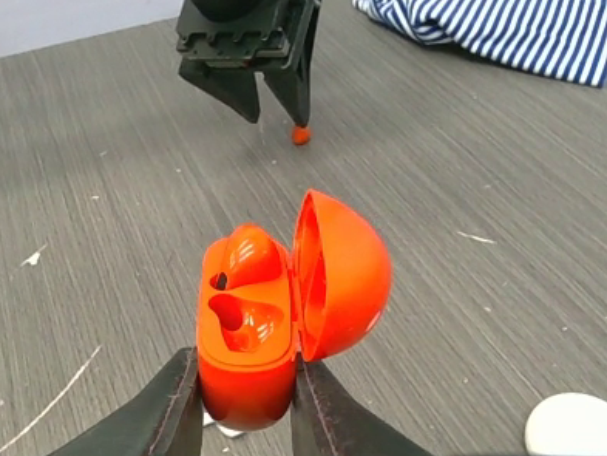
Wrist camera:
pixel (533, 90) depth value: 537 millimeters
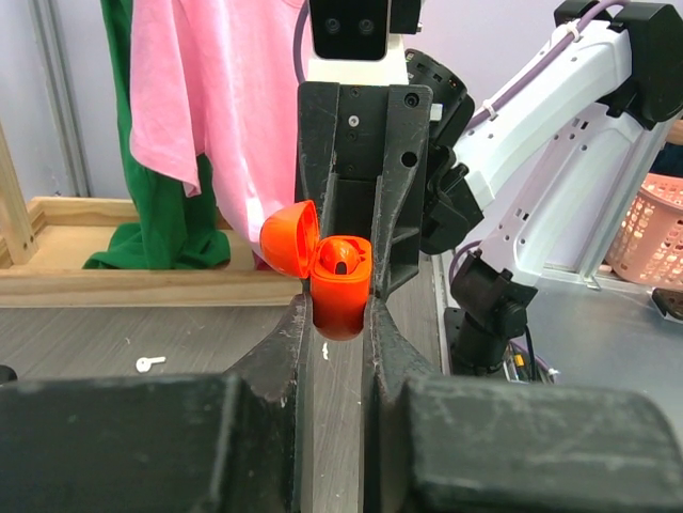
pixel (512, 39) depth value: 646 millimeters
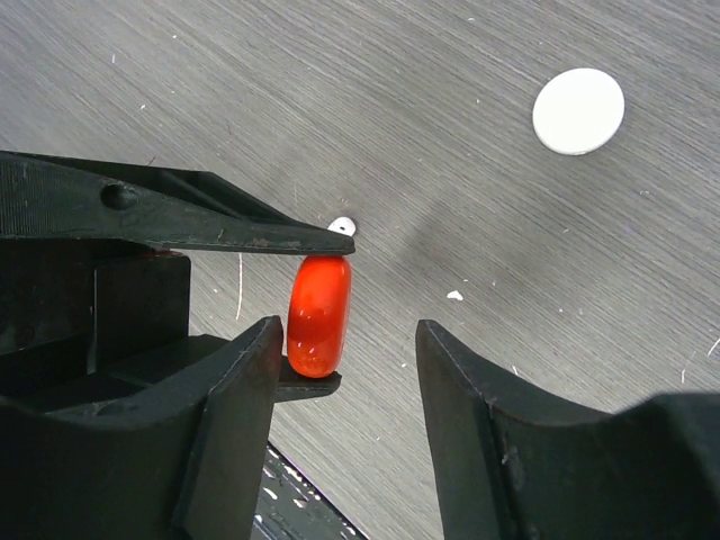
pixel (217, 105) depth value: 360 millimeters
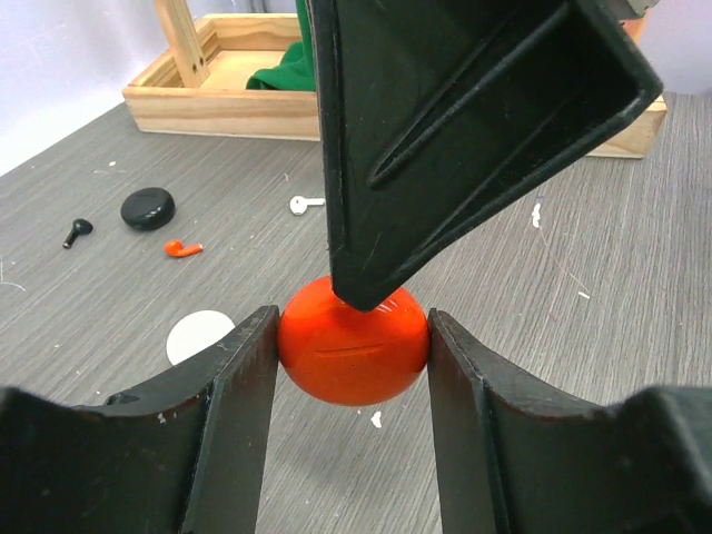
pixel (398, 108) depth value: 87 millimeters
